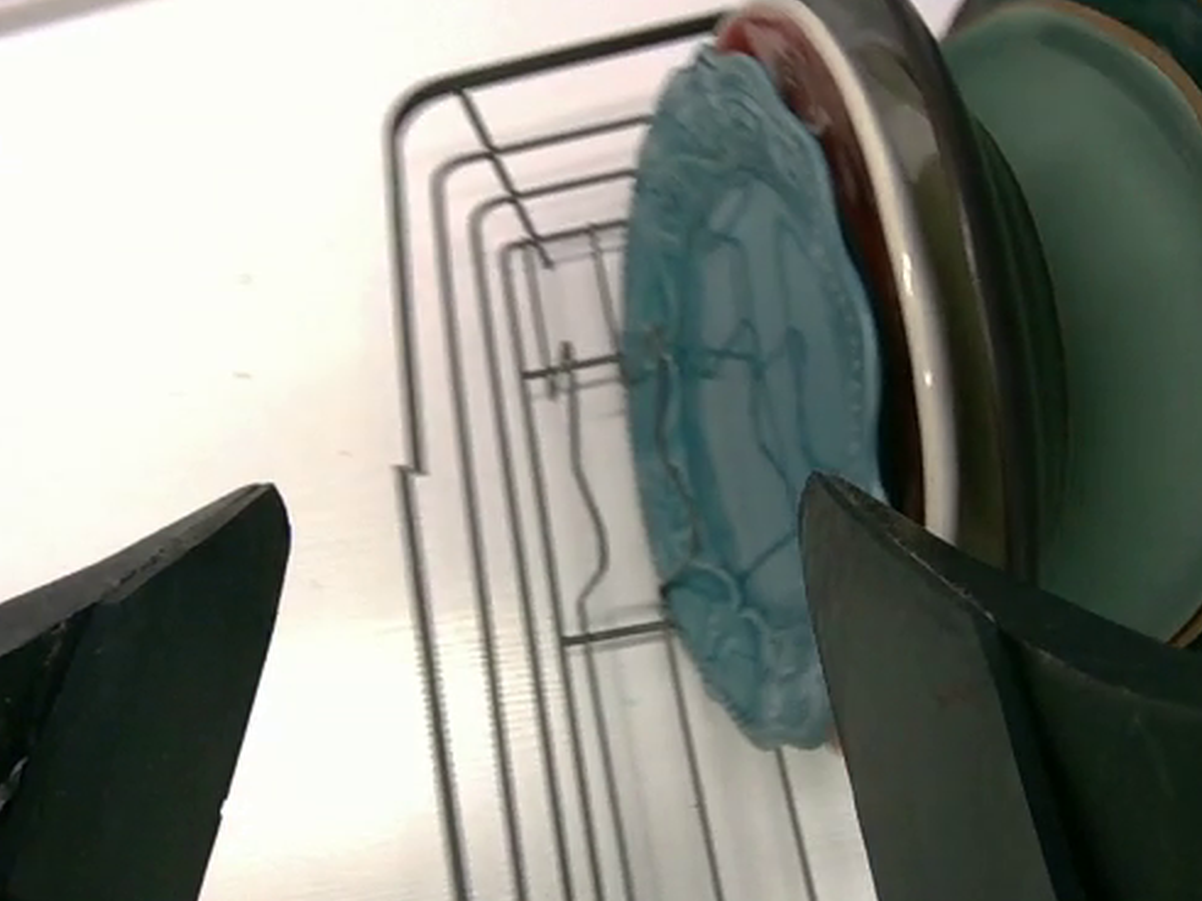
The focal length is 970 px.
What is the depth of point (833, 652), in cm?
13.2
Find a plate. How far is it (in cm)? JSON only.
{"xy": [747, 343], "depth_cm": 30.9}
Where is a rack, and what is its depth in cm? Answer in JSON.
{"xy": [615, 821], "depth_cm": 35.5}
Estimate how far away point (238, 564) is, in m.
0.13
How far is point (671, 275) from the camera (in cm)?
34.2
